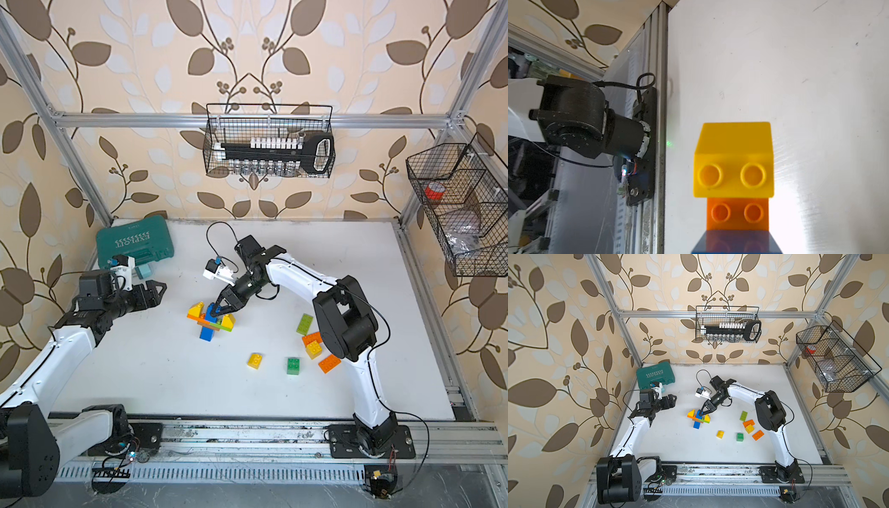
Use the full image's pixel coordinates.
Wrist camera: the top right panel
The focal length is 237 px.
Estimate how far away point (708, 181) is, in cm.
9.6
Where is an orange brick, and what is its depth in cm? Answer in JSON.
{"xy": [738, 214], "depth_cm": 10.4}
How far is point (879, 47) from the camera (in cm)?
18.9
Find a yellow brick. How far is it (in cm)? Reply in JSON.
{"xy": [735, 164], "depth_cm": 9.5}
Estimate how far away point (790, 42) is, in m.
0.246
